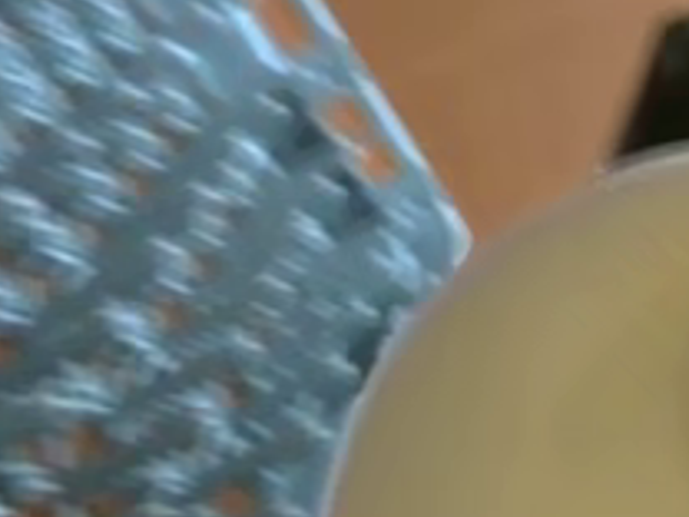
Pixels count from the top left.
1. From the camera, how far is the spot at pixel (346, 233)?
It's about 71.8 centimetres away.
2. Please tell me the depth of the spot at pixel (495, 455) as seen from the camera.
The spot at pixel (495, 455) sits about 12.0 centimetres away.
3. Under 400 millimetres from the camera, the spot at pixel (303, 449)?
no
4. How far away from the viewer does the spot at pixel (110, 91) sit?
60.0 centimetres from the camera.
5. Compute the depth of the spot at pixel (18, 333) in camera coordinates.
47.7 centimetres, roughly.
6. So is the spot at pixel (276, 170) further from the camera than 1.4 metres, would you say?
no
